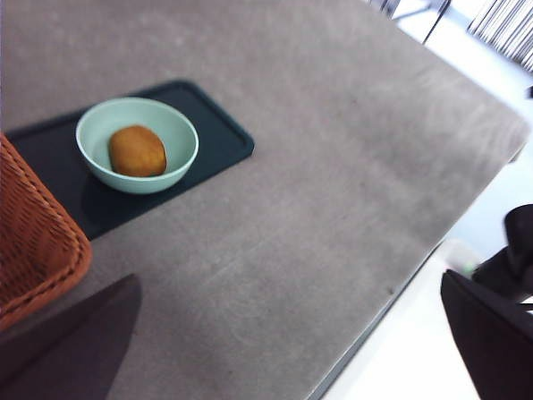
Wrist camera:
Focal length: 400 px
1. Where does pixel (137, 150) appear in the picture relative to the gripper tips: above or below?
Above.
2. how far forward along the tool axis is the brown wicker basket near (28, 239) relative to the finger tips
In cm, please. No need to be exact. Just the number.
22
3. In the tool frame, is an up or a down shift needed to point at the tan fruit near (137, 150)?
down
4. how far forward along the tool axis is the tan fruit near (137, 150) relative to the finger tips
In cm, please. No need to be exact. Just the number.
32
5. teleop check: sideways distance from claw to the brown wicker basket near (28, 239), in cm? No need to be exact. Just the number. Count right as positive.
-24
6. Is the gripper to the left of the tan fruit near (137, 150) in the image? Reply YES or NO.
NO.
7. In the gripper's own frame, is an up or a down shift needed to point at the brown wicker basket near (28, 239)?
down
